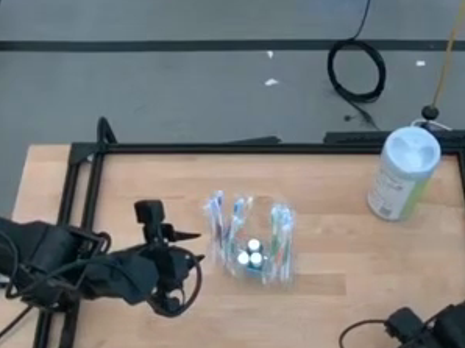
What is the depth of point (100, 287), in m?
0.632
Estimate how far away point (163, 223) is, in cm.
73.0
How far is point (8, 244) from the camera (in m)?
0.642
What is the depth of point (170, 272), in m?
0.692
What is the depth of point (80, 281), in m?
0.635
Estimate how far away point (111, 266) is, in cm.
60.8
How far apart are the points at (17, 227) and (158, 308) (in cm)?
23.4
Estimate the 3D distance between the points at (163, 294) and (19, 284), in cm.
30.9
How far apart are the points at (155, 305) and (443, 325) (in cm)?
44.3
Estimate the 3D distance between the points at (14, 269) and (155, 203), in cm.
32.5
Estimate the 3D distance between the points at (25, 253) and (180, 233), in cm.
22.2
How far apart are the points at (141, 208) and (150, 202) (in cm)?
2.4
